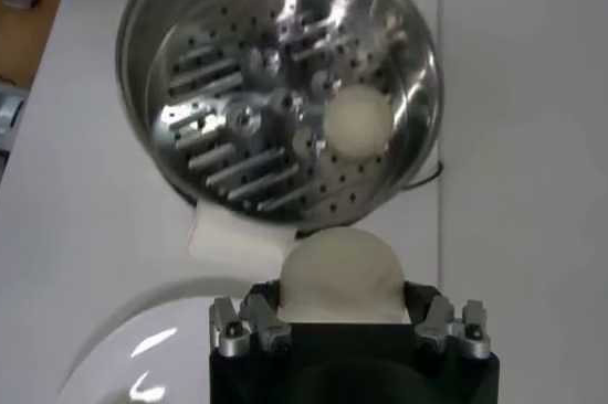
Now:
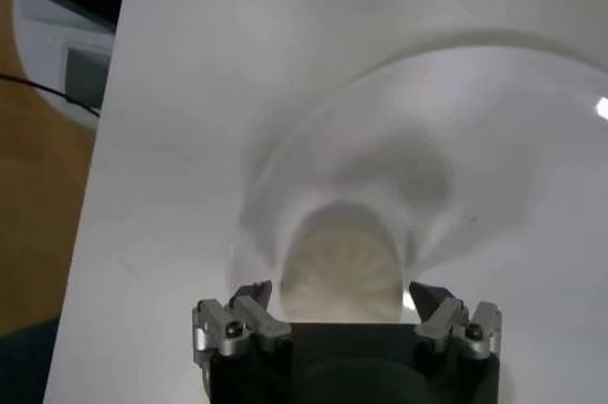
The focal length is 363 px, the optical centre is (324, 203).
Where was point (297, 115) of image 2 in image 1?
[95, 334]
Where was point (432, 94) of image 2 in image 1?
[171, 317]
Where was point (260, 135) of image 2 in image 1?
[69, 349]
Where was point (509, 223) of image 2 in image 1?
hidden
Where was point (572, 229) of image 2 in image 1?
hidden
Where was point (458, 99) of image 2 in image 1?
[185, 318]
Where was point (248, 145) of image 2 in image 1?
[60, 357]
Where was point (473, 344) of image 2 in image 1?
on the gripper
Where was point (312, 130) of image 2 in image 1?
[100, 348]
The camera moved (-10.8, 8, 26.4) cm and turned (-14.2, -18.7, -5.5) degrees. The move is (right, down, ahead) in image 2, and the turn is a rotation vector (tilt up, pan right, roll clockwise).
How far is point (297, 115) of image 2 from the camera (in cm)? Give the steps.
In image 1: (95, 334)
Lens distortion: small
Corrected for the turn = (95, 334) rotated by (14.2, 18.7, 5.5) degrees = (238, 215)
Disparity in y = 215 - 115 = 100 px
Pixels from centre = 215 - 203 = 12 px
Depth = (focal length * move down - pixels from centre * move ahead) / disparity = (363 * 8 - 12 * 26.4) / 100 = (2904 - 316.8) / 100 = 2587.2 / 100 = 25.9 cm
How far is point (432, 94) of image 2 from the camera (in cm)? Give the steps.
In image 1: (171, 317)
Lens distortion: small
Corrected for the turn = (171, 317) rotated by (14.2, 18.7, 5.5) degrees = (296, 210)
Disparity in x = 296 - 432 = -136 px
Pixels from centre = 296 - 324 = -28 px
Depth = (focal length * move right - pixels from centre * move ahead) / disparity = (363 * (-10.8) - (-28) * 26.4) / (-136) = (-3920.4 - (-739.2)) / (-136) = -3181.2 / (-136) = 23.4 cm
